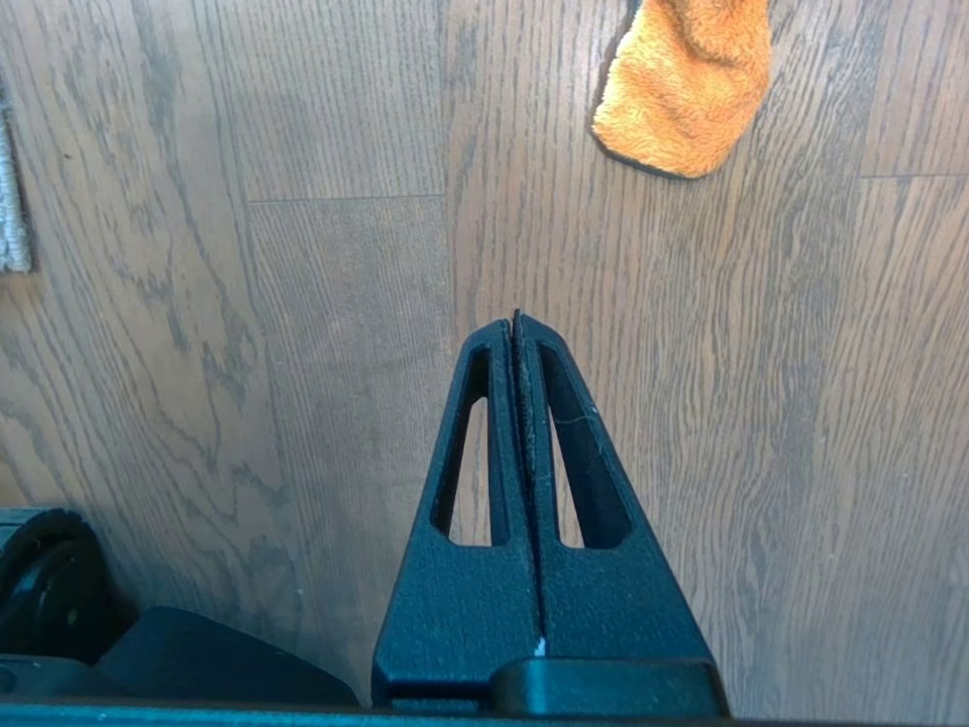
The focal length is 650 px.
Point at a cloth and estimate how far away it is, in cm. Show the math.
Position in the image: (687, 77)
Opposite edges: (615, 55), (760, 101)
Apparent size = sqrt((760 - 615)**2 + (101 - 55)**2) = 152 px
Physical size ~ 8.3 cm
Depth = focal length * physical size / apparent size = 650 * 8.3 / 152 = 35.5 cm
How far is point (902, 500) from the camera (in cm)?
47.5
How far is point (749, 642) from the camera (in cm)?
52.8
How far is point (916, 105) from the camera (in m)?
0.381
